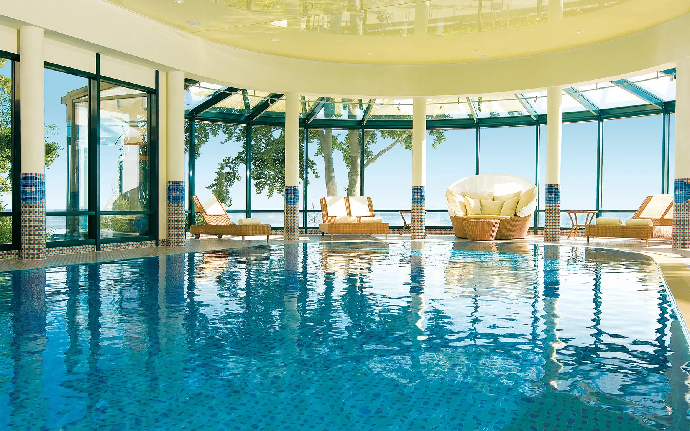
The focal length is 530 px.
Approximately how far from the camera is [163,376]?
2.52 m

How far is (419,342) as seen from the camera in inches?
124

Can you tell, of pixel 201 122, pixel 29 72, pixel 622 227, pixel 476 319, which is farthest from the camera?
pixel 201 122

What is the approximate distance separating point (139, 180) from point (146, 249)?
1366 mm

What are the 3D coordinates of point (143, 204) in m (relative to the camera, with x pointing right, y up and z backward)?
(-3.75, 0.20, -9.84)

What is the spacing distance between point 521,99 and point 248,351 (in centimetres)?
1301

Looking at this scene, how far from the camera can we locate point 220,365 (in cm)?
270

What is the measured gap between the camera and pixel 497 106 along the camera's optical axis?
14797 millimetres

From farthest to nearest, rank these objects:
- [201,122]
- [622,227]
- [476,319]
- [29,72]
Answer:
[201,122] → [622,227] → [29,72] → [476,319]

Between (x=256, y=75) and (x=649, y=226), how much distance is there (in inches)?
339

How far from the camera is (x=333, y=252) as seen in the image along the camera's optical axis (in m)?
8.89

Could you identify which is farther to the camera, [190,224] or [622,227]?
[190,224]

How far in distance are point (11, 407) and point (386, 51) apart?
10.6 m

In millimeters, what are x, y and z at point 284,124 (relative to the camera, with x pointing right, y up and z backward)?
(-1724, 2572, -15031)

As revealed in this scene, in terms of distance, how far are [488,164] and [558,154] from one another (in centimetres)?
566

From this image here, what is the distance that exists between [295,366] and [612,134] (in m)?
21.6

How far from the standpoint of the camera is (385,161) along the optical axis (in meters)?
18.5

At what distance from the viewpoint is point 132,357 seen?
2811 millimetres

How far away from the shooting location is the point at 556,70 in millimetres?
11562

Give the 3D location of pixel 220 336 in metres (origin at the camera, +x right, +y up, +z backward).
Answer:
(-0.77, -0.75, -3.27)

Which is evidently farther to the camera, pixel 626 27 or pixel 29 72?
pixel 626 27

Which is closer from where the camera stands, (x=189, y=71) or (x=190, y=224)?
(x=189, y=71)

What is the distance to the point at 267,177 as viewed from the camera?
53.1 ft
